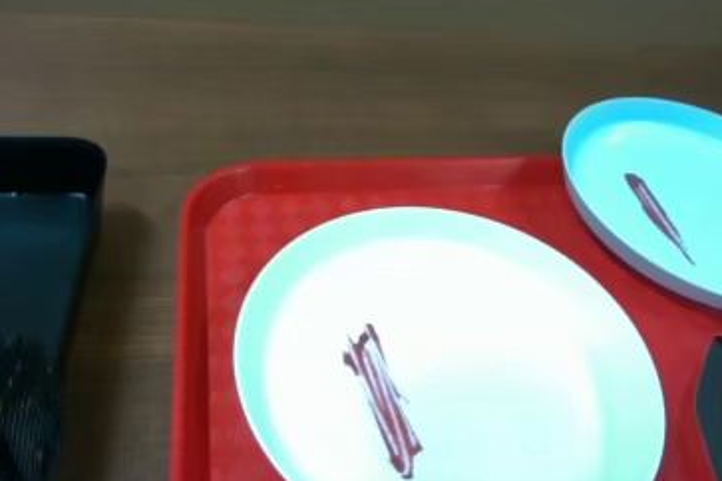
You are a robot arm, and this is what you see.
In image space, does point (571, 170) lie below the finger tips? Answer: No.
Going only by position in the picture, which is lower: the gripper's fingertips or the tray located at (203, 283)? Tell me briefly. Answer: In the picture, the gripper's fingertips appear lower than the tray located at (203, 283).
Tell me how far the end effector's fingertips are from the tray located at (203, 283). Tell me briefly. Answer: Distance is 242 millimetres.
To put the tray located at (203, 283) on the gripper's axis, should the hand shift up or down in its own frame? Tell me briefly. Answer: The gripper should go down.
